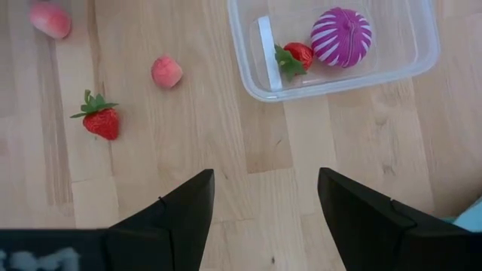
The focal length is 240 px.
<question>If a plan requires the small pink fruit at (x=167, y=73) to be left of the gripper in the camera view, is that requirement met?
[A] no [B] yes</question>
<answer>B</answer>
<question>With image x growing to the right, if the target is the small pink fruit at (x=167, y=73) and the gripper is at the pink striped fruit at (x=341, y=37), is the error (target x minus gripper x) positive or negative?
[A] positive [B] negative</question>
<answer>B</answer>
